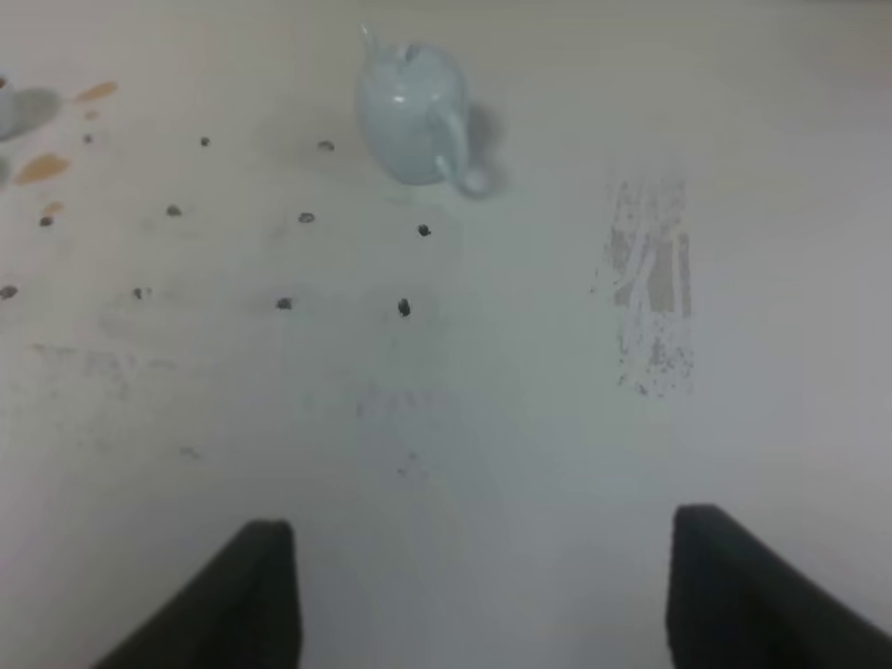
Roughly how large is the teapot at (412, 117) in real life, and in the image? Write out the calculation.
Real size ≈ 8.3 cm
Edge pixels: (406, 183), (420, 45)
Apparent size = √((420 − 406)² + (183 − 45)²) = 139 px
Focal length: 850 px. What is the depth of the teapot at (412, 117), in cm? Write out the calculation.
Depth = focal length × real size ÷ apparent size = 850 × 8.3 ÷ 139 = 50.8 cm
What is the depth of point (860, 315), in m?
0.457
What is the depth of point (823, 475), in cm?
40.0
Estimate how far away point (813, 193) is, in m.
0.518
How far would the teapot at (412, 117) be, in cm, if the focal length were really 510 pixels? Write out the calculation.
Depth = focal length × real size ÷ apparent size = 510 × 8.3 ÷ 139 = 30.5 cm
